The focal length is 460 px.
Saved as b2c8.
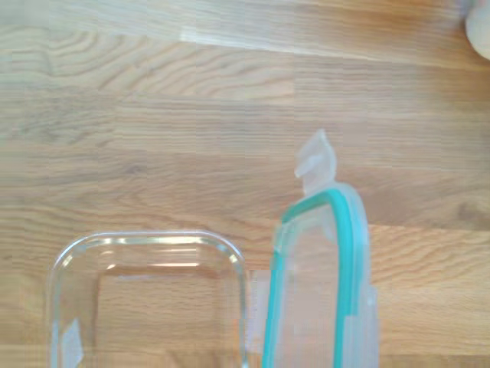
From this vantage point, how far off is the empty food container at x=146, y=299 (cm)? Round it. 34 cm
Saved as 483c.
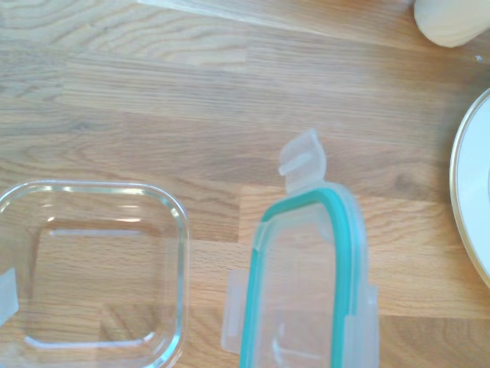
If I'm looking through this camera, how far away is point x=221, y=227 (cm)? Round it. 38 cm
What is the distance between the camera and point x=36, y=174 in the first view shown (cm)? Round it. 35 cm
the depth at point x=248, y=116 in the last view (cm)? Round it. 40 cm
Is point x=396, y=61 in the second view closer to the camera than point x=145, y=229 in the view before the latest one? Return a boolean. false
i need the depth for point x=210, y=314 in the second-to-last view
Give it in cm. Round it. 35 cm
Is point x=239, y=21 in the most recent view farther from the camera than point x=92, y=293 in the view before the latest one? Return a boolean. true
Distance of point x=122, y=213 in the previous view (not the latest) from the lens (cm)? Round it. 36 cm
